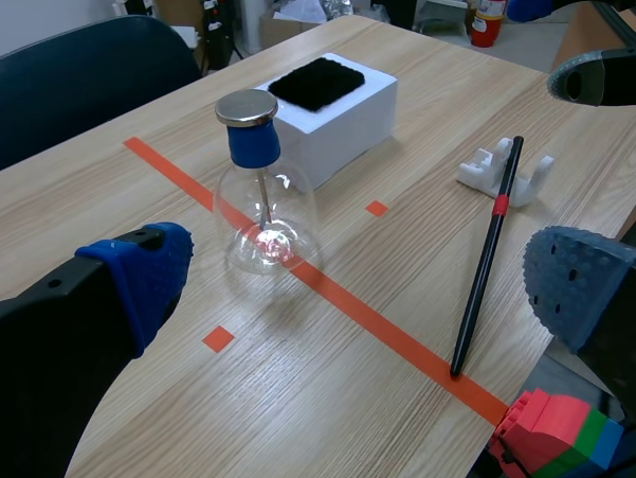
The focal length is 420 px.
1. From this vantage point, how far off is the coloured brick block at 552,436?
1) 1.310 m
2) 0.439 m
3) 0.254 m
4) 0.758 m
3
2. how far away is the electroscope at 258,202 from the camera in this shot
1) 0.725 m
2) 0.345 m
2
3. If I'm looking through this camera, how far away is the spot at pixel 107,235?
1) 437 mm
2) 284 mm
1
